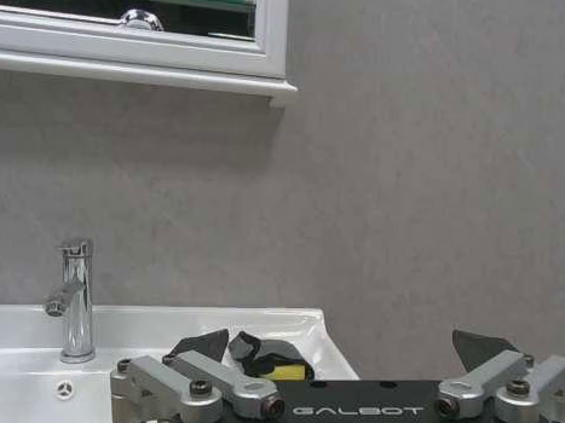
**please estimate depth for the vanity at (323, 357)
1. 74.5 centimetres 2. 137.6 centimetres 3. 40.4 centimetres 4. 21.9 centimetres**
1. 74.5 centimetres

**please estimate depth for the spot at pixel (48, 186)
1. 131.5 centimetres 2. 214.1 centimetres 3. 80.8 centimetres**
3. 80.8 centimetres

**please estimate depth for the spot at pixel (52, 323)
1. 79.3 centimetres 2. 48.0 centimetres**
1. 79.3 centimetres

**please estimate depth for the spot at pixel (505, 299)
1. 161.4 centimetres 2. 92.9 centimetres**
2. 92.9 centimetres

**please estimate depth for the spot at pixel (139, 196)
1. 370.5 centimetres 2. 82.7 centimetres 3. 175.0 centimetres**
2. 82.7 centimetres

